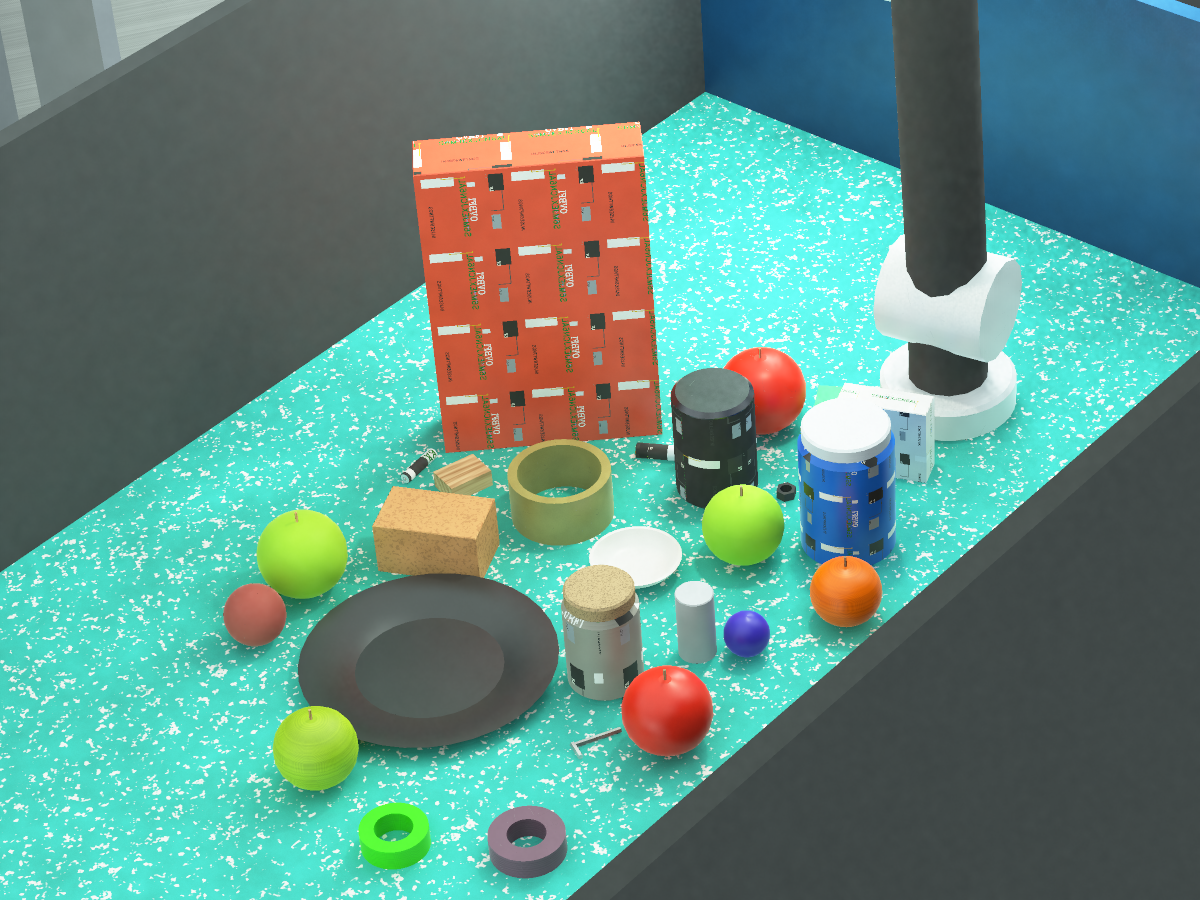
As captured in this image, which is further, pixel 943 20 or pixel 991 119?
pixel 991 119

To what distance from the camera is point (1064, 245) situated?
10.651ft

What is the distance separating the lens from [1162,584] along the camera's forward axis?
2.33 meters

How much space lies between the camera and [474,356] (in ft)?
9.78

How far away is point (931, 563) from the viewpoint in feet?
9.44

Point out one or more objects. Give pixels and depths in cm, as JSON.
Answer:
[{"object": "box", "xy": [539, 285], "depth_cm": 293.6}]

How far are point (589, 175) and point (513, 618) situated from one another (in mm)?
391

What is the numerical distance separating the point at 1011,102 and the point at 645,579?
67.2 cm

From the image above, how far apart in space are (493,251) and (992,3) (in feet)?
1.95

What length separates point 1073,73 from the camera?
3.14 m

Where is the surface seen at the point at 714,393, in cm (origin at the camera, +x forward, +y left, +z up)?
(290.9, -10.1, 5.0)

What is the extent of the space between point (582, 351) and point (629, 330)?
0.157ft

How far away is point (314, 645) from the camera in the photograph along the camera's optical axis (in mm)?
2823

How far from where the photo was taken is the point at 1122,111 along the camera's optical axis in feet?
10.26

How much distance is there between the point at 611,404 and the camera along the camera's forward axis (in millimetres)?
3022

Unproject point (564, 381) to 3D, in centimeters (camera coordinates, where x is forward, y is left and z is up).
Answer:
(300.3, 3.2, 6.2)

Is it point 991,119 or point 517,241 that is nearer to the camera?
point 517,241

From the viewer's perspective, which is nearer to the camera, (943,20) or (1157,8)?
(943,20)
